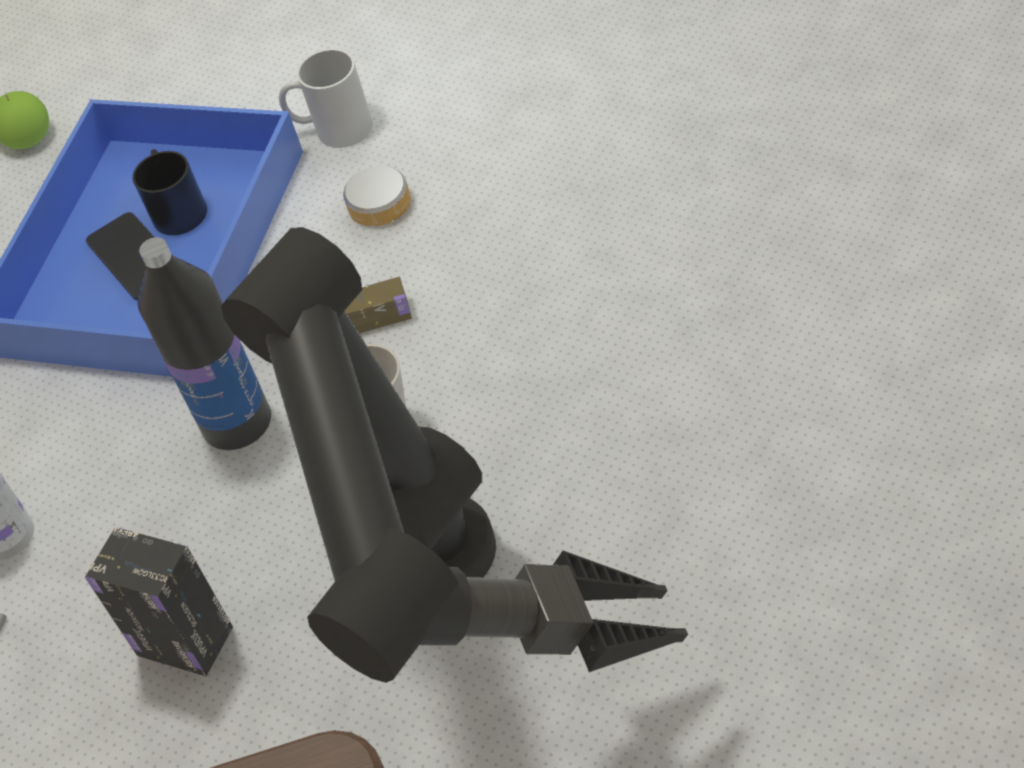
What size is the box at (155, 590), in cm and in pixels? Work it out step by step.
Physical span: about 19.1 cm
Opposite edges: (114, 529), (208, 670)
Apparent span = sqrt((208 - 114)^2 + (670 - 529)^2) = 169 px
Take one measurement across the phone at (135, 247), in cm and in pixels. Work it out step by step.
Physical span: about 7.4 cm
Opposite edges: (109, 270), (151, 235)
Apparent span = sqrt((151 - 109)^2 + (270 - 235)^2) = 55 px
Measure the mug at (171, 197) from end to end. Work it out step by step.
Physical span: about 11.6 cm
Opposite edges: (151, 151), (187, 231)
Apparent span = sqrt((187 - 151)^2 + (231 - 151)^2) = 88 px
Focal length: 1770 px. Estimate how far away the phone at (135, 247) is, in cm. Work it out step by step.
Depth = focal length * physical span / apparent span = 1770 * 7.4 / 55 = 238.1 cm
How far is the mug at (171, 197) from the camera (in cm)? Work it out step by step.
Depth = focal length * physical span / apparent span = 1770 * 11.6 / 88 = 233.3 cm
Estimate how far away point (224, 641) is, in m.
1.94
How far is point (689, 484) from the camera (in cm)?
197.1
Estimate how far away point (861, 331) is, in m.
2.06
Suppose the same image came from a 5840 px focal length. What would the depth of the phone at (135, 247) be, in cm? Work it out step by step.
Depth = focal length * physical span / apparent span = 5840 * 7.4 / 55 = 785.7 cm
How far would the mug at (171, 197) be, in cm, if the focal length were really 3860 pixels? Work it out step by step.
Depth = focal length * physical span / apparent span = 3860 * 11.6 / 88 = 508.8 cm
